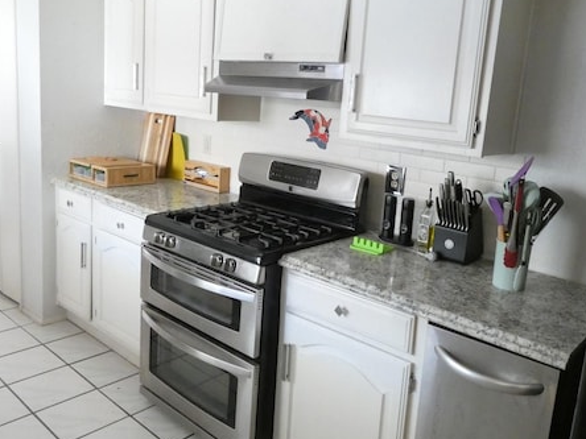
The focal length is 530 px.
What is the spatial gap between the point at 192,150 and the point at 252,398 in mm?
1684

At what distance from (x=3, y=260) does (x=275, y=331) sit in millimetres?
2509

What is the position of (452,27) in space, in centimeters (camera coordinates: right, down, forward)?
(54, -65, 176)

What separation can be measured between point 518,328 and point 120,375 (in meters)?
2.10

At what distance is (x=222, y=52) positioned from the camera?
2.50 metres

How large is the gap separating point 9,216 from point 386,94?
270 cm

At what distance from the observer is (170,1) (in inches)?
107

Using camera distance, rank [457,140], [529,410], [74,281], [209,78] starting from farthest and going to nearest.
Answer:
[74,281]
[209,78]
[457,140]
[529,410]

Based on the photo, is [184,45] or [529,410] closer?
[529,410]

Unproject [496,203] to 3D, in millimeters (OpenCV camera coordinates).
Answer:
(673, -53, 1737)

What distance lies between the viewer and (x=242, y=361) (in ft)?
6.69

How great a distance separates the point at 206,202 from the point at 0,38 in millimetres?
1772

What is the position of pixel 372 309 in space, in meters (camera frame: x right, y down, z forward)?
(0.26, 0.29, 1.73)

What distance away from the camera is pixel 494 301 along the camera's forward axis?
1.65 m

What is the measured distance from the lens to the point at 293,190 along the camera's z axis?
2.52m

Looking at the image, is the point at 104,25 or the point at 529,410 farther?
the point at 104,25

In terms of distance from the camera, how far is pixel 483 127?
1766 millimetres

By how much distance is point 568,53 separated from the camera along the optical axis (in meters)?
1.83

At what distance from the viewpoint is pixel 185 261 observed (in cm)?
221

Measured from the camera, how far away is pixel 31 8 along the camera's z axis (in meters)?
2.99

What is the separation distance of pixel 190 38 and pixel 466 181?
1.53 metres

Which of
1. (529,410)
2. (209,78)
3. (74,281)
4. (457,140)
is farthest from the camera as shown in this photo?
(74,281)
